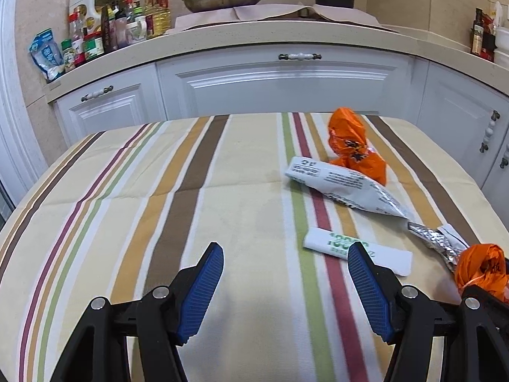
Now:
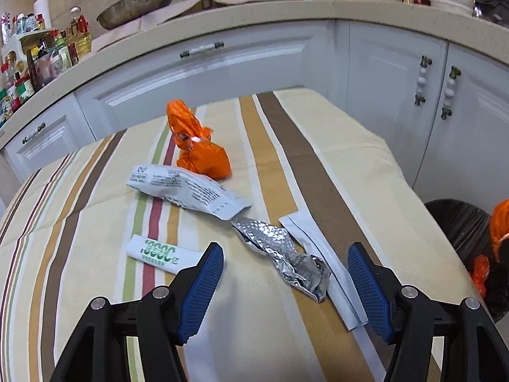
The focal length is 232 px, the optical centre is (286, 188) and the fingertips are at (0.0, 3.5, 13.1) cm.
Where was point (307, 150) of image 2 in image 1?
[431, 177]
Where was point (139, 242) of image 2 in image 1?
[323, 234]
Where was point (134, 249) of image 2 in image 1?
[318, 240]
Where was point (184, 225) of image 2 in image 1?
[359, 223]
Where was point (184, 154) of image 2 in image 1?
[344, 159]
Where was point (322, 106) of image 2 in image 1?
[426, 141]
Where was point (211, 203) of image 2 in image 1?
[399, 208]
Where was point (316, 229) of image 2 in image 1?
[461, 238]
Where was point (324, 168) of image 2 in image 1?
[449, 195]
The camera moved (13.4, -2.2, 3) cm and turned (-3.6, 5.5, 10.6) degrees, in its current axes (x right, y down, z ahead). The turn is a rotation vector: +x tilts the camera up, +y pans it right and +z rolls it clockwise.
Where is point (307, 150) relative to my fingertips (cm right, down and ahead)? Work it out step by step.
Match in image 1: (431, 177)
Lens distortion: too large to triangulate
Depth ≈ 24.1 cm
Right of the camera = (x - centre x) × depth / focal length = (307 - 286) × 24.1 / 232 = 2.2 cm
Down from the camera = (y - centre y) × depth / focal length = (150 - 188) × 24.1 / 232 = -3.9 cm
Offset = (right, down, depth) - fingertips = (2.2, -3.9, 24.1) - (0.0, 3.5, 13.1) = (2.2, -7.4, 11.0) cm
Between the fingers? no
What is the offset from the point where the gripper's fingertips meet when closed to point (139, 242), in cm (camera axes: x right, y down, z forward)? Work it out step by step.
Match in image 1: (323, 234)
Lens distortion: too large to triangulate
Depth ≈ 15.5 cm
Right of the camera ≈ -11.8 cm
Down from the camera ≈ 4.3 cm
Offset = (right, down, depth) - fingertips = (-11.8, 4.3, 15.5) - (0.0, 3.5, 13.1) = (-11.8, 0.8, 2.4) cm
Between the fingers? no
